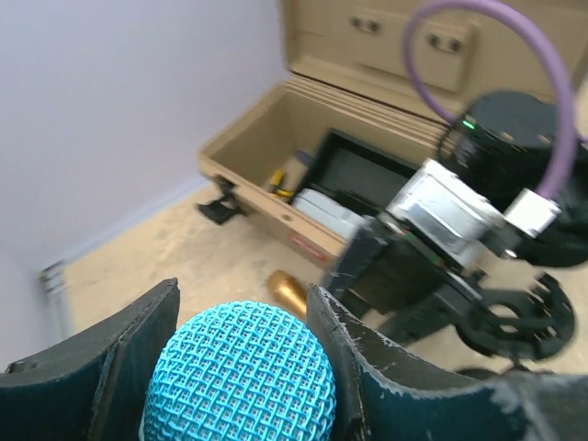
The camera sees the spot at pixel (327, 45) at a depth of 66.6 centimetres.
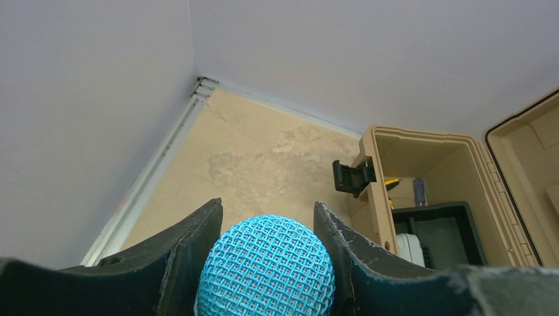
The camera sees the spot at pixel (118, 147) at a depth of 51.9 centimetres.
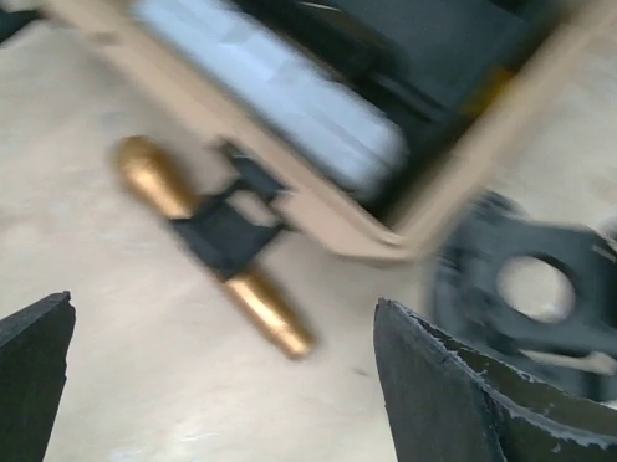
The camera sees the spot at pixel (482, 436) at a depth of 8.3 centimetres.
